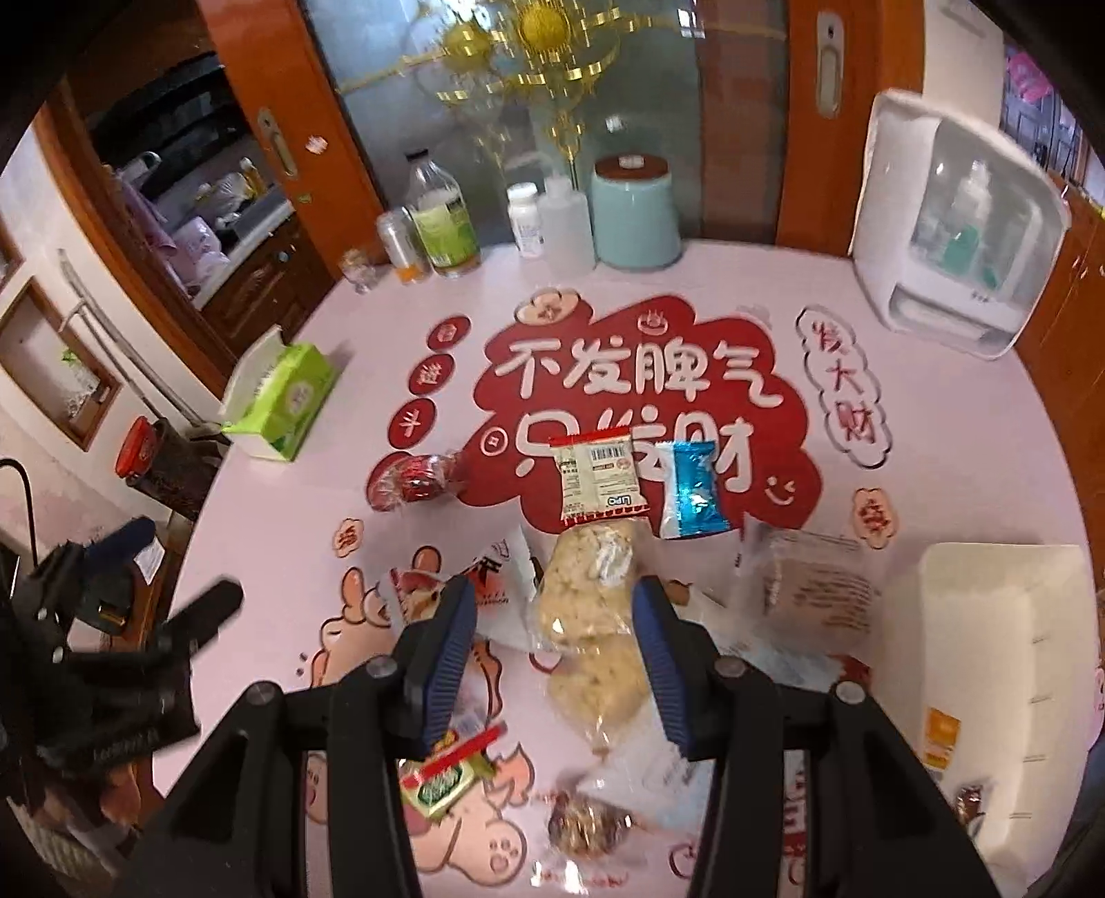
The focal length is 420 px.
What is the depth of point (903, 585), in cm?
24.8
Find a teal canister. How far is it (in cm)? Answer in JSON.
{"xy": [636, 214], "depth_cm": 41.1}
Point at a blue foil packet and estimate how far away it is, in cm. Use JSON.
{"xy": [694, 498], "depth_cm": 30.4}
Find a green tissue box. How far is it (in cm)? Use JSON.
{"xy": [283, 400], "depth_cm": 39.6}
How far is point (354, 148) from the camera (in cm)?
43.1
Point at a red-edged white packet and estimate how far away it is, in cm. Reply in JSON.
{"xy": [597, 479], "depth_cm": 32.9}
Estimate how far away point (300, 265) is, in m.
1.253
